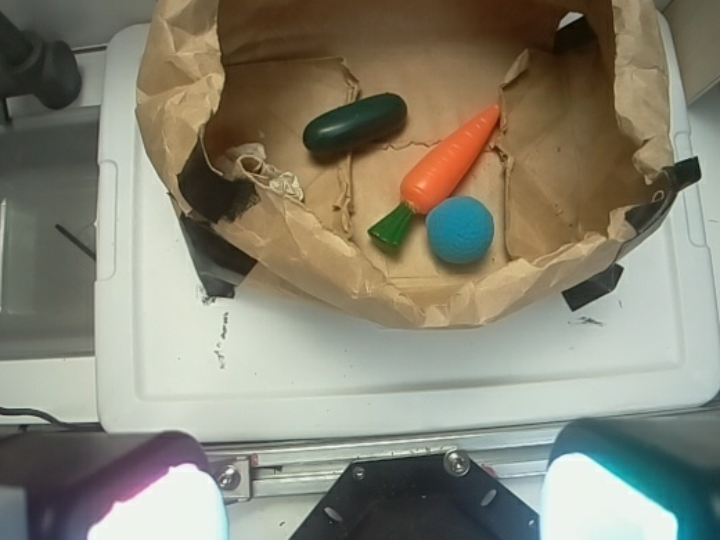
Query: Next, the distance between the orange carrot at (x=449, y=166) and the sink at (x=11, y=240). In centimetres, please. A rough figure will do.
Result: 31
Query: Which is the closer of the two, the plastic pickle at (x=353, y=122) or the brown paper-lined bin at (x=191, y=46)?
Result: brown paper-lined bin
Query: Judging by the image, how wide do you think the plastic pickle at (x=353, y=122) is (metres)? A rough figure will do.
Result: 0.03
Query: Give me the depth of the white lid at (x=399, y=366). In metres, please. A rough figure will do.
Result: 0.29
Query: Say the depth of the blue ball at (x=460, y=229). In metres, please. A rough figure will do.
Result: 0.27
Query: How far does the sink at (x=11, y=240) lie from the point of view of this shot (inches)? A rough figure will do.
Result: 12
